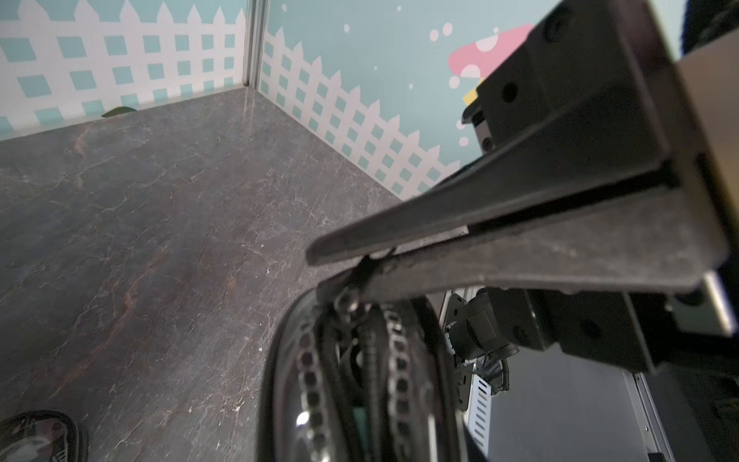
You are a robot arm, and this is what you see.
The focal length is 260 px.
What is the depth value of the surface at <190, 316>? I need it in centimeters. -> ~34.1 centimeters
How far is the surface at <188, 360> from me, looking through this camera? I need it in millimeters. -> ~313 millimeters
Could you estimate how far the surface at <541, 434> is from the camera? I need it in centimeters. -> ~44.7 centimeters
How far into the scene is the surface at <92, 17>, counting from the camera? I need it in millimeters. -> ~412 millimeters
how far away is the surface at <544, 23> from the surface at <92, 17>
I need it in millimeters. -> ~654 millimeters
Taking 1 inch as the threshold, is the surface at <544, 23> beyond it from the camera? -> yes
